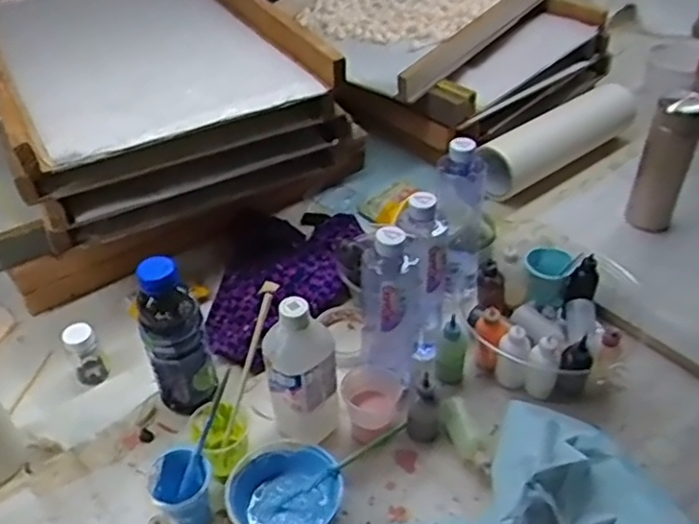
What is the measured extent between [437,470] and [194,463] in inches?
10.62

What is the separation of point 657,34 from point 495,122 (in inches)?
33.35

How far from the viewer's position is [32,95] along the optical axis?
1213 mm

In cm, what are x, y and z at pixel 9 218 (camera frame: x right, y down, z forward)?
(-47.3, -6.1, 94.6)

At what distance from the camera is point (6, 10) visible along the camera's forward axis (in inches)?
44.36

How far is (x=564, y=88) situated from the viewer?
1403 mm

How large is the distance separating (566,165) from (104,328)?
2.841ft

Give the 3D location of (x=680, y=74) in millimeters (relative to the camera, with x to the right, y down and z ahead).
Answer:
(740, -420, 1524)

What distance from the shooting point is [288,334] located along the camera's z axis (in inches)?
27.16

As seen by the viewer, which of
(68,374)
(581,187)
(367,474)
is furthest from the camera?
(581,187)

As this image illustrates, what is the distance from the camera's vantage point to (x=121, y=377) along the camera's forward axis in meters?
0.88

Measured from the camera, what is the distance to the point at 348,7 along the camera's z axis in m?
1.36

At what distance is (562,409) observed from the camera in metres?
0.81

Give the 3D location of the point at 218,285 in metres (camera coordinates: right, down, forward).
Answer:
(-0.194, 0.035, 1.010)

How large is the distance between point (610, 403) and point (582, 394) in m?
0.03

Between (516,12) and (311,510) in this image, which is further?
(516,12)

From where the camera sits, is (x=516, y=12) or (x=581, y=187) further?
(x=516, y=12)

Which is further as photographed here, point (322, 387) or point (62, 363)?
point (62, 363)

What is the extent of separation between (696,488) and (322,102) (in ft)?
2.08

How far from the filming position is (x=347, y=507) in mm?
734

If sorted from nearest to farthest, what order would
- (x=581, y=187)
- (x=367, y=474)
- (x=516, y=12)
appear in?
(x=367, y=474)
(x=581, y=187)
(x=516, y=12)

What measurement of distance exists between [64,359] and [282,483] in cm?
36.4

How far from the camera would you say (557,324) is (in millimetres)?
922
